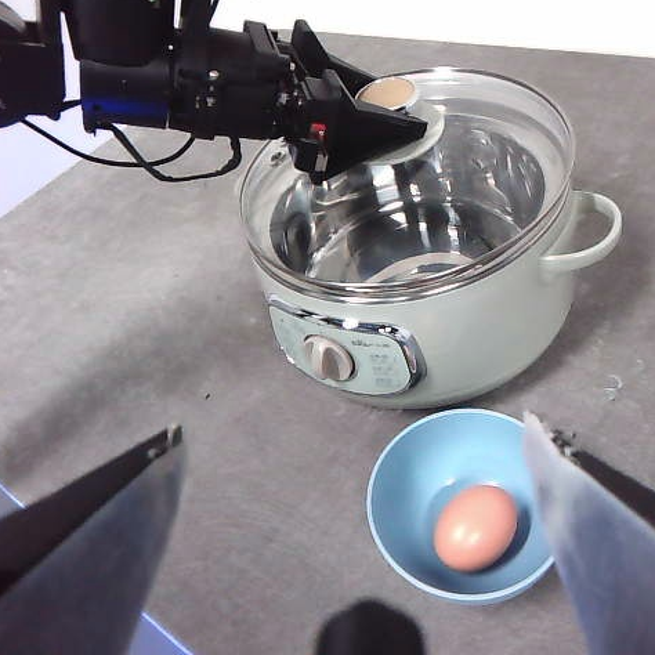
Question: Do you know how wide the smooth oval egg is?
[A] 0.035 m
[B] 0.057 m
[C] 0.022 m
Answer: [B] 0.057 m

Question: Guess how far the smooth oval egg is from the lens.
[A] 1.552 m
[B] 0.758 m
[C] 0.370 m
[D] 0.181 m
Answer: [C] 0.370 m

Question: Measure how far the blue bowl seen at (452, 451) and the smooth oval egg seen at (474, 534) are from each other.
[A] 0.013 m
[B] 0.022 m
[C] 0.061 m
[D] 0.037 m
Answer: [C] 0.061 m

